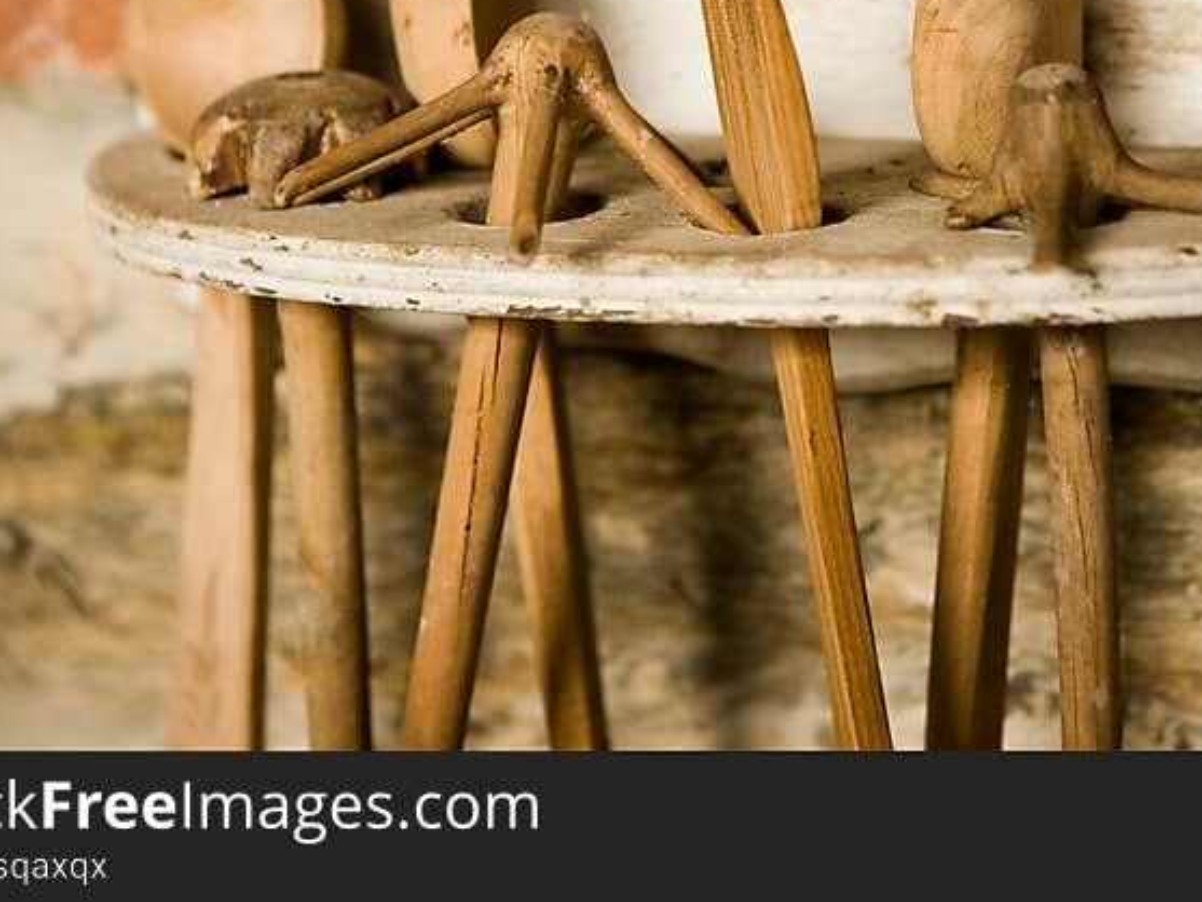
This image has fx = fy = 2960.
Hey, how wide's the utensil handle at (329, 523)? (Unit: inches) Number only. 0.7
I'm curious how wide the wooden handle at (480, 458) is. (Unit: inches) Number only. 0.7
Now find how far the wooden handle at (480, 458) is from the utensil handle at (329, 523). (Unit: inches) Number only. 3.3
